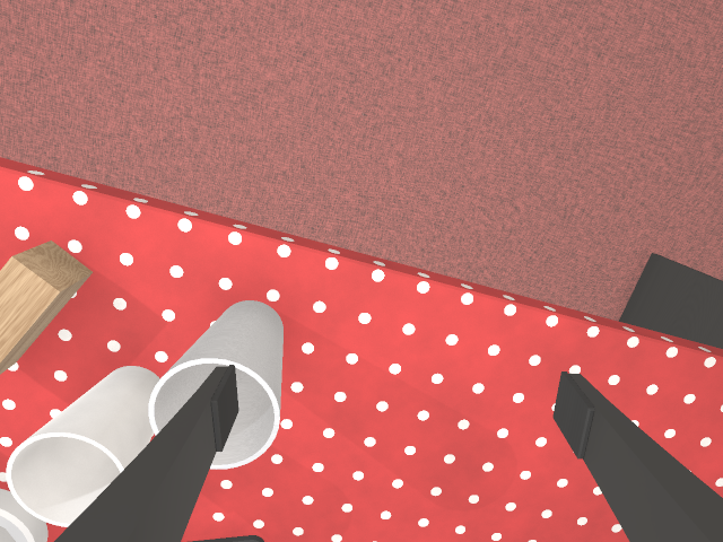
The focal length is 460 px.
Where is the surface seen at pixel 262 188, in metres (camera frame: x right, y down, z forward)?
(-0.232, -0.195, 1.090)

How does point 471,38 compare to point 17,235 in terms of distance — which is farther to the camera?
point 471,38

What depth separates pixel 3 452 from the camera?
38.8 cm

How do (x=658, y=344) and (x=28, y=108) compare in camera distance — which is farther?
(x=28, y=108)

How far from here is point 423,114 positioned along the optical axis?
1.056 meters

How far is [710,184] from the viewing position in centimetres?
113.6

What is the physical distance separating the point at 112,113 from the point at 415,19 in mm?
694

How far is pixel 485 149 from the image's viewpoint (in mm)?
1086

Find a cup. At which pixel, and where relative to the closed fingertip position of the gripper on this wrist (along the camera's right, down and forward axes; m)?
(251, 352), offset (-0.073, 0.015, 0.145)

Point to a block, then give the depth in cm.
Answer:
[34,296], 30.4 cm

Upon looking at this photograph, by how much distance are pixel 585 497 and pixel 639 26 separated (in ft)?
3.399

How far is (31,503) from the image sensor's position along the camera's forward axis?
29.0cm

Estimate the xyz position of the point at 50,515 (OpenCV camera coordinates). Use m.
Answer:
(-0.197, 0.155, 0.293)

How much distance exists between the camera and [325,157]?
1.075 m

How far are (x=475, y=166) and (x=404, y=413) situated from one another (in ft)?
2.713

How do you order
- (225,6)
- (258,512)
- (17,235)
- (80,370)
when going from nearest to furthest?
(17,235) → (80,370) → (258,512) → (225,6)

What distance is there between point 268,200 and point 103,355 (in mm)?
771

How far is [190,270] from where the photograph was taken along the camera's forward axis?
347mm

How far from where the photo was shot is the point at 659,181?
112.7 centimetres
